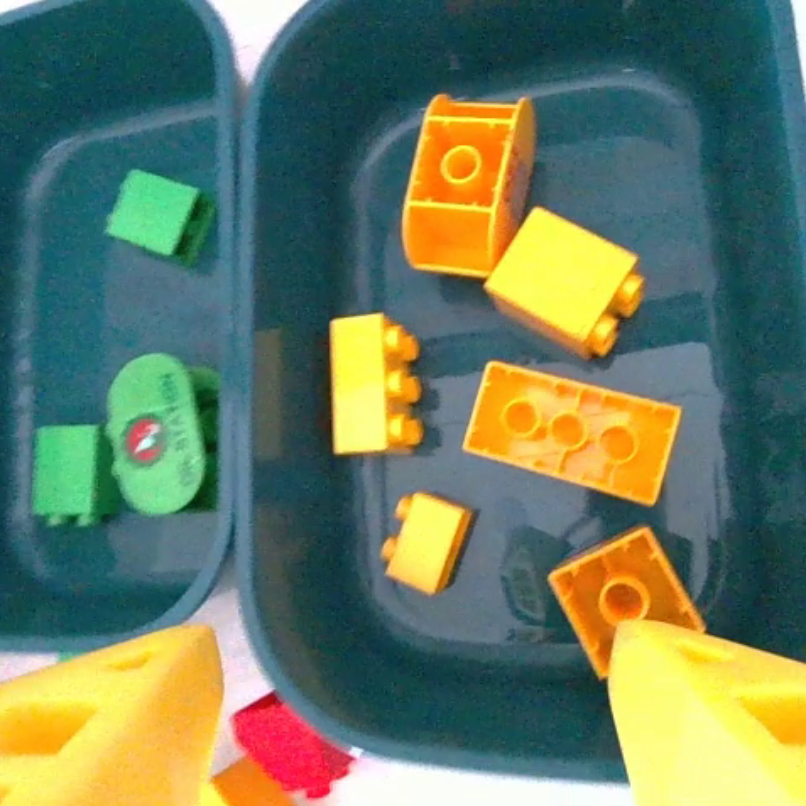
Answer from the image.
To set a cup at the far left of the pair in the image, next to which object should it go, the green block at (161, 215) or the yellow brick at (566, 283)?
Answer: the green block
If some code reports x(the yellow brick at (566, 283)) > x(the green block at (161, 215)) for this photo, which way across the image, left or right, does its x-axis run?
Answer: right
